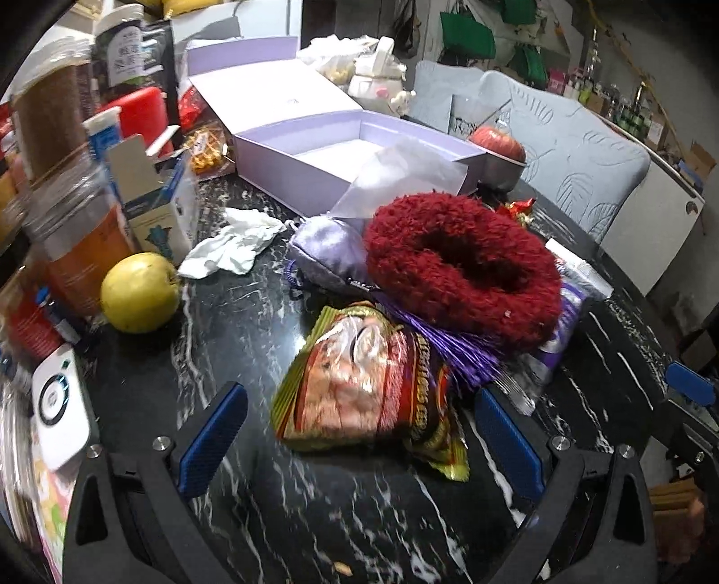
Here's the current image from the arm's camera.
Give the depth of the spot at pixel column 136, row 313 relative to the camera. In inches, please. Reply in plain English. Estimated at 5.0 inches.
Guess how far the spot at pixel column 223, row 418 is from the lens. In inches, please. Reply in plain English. Roughly 3.3 inches from the viewpoint.
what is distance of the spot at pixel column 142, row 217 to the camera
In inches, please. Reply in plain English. 6.0 inches or so.
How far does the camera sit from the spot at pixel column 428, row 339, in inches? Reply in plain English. Somewhere near 4.4 inches.
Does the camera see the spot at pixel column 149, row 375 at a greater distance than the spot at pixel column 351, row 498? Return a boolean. True
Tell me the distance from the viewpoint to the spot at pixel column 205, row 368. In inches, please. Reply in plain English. It's about 5.7 inches away.
